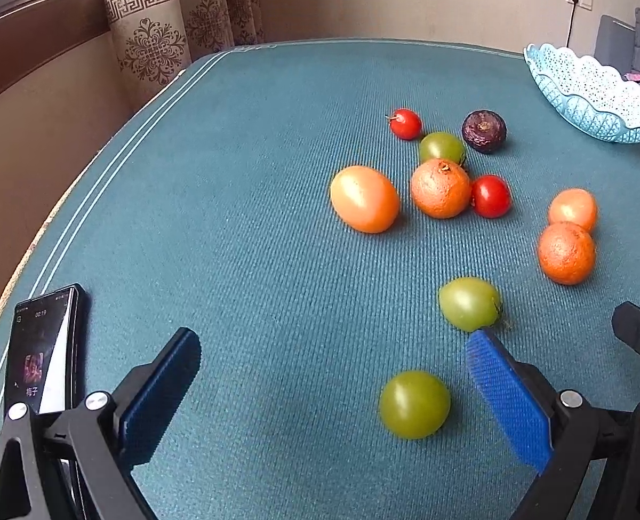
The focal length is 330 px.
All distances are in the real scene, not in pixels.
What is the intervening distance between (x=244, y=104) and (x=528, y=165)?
0.293 m

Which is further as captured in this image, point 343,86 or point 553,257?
point 343,86

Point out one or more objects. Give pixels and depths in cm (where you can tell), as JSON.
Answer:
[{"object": "dark purple fruit", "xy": [483, 131], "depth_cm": 23.8}, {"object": "green tomato", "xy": [414, 404], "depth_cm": 11.7}, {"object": "black phone", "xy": [45, 348]}, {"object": "teal table mat", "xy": [255, 236], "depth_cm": 20.6}]

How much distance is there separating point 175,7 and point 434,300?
687 millimetres

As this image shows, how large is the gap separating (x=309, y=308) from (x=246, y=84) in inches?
12.60

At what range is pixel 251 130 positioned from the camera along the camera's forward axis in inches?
11.27

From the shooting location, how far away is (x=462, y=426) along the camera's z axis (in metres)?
0.128

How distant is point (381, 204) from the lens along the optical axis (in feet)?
0.601

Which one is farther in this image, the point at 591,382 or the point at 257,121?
the point at 257,121

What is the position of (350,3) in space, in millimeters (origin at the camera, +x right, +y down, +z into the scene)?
(123, -1116, 1109)

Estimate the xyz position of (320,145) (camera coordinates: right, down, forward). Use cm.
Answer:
(0.0, -9.5, 26.2)

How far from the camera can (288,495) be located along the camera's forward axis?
11.5 centimetres

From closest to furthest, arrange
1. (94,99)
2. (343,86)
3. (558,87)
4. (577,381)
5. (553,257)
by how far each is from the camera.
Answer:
1. (577,381)
2. (553,257)
3. (558,87)
4. (343,86)
5. (94,99)

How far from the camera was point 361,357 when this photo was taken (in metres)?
0.155

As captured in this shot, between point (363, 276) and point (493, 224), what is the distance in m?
0.099

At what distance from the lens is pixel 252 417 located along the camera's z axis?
13.9 centimetres

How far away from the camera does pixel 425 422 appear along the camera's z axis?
11.4 centimetres

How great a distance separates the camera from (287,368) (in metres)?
0.154
